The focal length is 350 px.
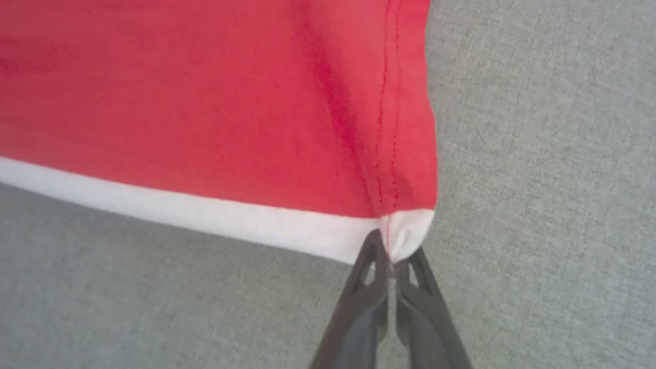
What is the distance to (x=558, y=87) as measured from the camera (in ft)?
0.487

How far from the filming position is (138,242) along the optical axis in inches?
6.32

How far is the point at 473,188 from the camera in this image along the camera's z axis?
0.142 m

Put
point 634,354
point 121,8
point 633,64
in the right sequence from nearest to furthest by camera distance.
point 634,354
point 633,64
point 121,8

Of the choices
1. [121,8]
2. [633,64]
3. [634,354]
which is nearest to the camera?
[634,354]

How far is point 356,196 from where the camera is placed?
133 millimetres

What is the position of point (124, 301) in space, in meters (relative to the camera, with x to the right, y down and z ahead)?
(-0.085, 0.049, 0.157)

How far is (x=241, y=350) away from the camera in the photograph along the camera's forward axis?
0.472 feet

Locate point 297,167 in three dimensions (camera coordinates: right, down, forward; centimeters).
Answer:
(-1.2, -0.6, 14.6)

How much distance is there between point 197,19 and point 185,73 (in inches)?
1.03

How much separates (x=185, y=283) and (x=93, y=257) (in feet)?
0.145

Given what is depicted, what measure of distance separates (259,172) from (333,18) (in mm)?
71

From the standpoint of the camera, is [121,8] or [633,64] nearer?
[633,64]

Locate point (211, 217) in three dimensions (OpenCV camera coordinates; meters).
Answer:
(-0.046, 0.014, 0.149)

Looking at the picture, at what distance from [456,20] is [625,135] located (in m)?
0.092

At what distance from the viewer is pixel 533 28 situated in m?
0.159

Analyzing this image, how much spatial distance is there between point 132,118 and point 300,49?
0.077 meters

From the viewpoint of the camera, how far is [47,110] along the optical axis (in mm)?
170

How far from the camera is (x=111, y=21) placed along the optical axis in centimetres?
17.6

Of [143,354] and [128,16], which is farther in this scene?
[128,16]

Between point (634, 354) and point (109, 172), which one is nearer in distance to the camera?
point (634, 354)

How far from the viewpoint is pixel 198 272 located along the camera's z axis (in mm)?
153

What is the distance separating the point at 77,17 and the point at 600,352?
0.267 meters
